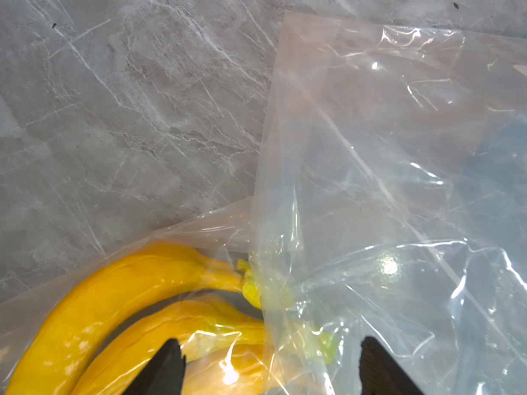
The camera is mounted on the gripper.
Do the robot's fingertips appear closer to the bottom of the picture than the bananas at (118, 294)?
Yes

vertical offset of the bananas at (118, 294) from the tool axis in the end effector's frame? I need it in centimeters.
Down: 3.2 centimeters

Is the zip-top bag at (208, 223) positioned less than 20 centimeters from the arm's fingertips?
Yes

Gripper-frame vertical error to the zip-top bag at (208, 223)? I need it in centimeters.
Down: 3.3 centimeters

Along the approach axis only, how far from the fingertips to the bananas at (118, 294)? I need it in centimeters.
About 5.5 centimeters

